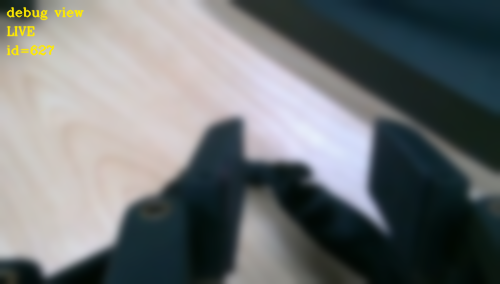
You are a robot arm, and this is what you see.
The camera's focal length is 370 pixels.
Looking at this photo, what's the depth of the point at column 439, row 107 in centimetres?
The range from the camera to the point at column 439, row 107 is 13.3 cm.
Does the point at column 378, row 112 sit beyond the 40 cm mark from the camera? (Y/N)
N
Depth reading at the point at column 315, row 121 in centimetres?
The picture puts the point at column 315, row 121 at a depth of 16.0 cm.
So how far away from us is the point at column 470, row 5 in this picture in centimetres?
The point at column 470, row 5 appears at a camera distance of 17.8 cm.
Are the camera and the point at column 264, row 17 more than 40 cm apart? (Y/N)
N
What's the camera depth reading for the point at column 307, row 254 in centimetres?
The distance between the lens and the point at column 307, row 254 is 13.2 cm.
